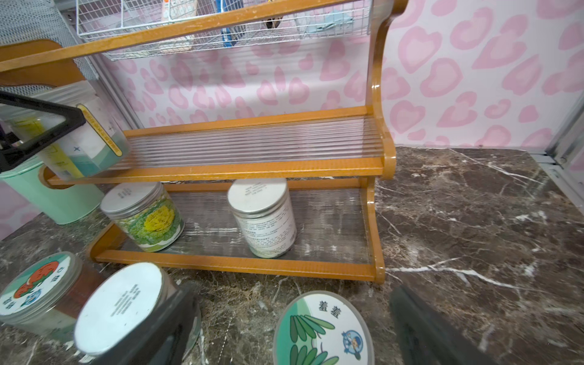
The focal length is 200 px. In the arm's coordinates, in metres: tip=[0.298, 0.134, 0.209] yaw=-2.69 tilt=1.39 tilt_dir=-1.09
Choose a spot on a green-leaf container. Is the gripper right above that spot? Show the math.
Green-leaf container: at (322, 332)
Going straight down, the gripper lands: below the picture
Offset right in the picture ≈ 0.011 m
Offset up in the picture ≈ 0.025 m
Picture right, in the arm's axes = (cos(yaw), sin(yaw)) = (cos(-2.69), sin(-2.69)) = (-0.900, -0.436)
Picture up, in the arm's axes = (-sin(yaw), cos(yaw)) = (0.436, -0.900)
Move = offset right × picture right + offset up × picture up = 0.011 × (-0.900, -0.436) + 0.025 × (0.436, -0.900) = (0.001, -0.027) m
New position = tip + move = (0.298, 0.134) + (0.001, -0.027) = (0.299, 0.107) m
Distance to move = √(0.001² + (-0.027)²) = 0.027 m
Lined up (within 0.02 m)? 0.027 ≥ 0.02, so no
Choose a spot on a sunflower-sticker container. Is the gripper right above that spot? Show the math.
Sunflower-sticker container: at (78, 142)
Going straight down, the gripper lands: below the picture
Offset right in the picture ≈ -0.229 m
Offset up in the picture ≈ 0.152 m
Picture right, in the arm's axes = (cos(yaw), sin(yaw)) = (cos(-2.69), sin(-2.69)) = (-0.900, -0.436)
Picture up, in the arm's axes = (-sin(yaw), cos(yaw)) = (0.436, -0.900)
Move = offset right × picture right + offset up × picture up = -0.229 × (-0.900, -0.436) + 0.152 × (0.436, -0.900) = (0.272, -0.037) m
New position = tip + move = (0.298, 0.134) + (0.272, -0.037) = (0.570, 0.097) m
Distance to move = √(0.272² + (-0.037)²) = 0.275 m
Lined up (within 0.02 m)? 0.275 ≥ 0.02, so no
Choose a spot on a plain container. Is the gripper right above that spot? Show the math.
Plain container: at (120, 306)
Going straight down, the gripper lands: below the picture
Offset right in the picture ≈ -0.198 m
Offset up in the picture ≈ 0.050 m
Picture right, in the arm's axes = (cos(yaw), sin(yaw)) = (cos(-2.69), sin(-2.69)) = (-0.900, -0.436)
Picture up, in the arm's axes = (-sin(yaw), cos(yaw)) = (0.436, -0.900)
Move = offset right × picture right + offset up × picture up = -0.198 × (-0.900, -0.436) + 0.050 × (0.436, -0.900) = (0.200, 0.041) m
New position = tip + move = (0.298, 0.134) + (0.200, 0.041) = (0.498, 0.175) m
Distance to move = √(0.200² + 0.041²) = 0.204 m
Lined up (within 0.02 m)? 0.204 ≥ 0.02, so no
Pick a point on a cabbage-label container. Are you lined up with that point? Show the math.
Cabbage-label container: at (145, 215)
Going straight down, the gripper lands: below the picture
Offset right in the picture ≈ -0.249 m
Offset up in the picture ≈ 0.180 m
Picture right, in the arm's axes = (cos(yaw), sin(yaw)) = (cos(-2.69), sin(-2.69)) = (-0.900, -0.436)
Picture up, in the arm's axes = (-sin(yaw), cos(yaw)) = (0.436, -0.900)
Move = offset right × picture right + offset up × picture up = -0.249 × (-0.900, -0.436) + 0.180 × (0.436, -0.900) = (0.303, -0.053) m
New position = tip + move = (0.298, 0.134) + (0.303, -0.053) = (0.601, 0.081) m
Distance to move = √(0.303² + (-0.053)²) = 0.308 m
Lined up (within 0.02 m)? 0.308 ≥ 0.02, so no
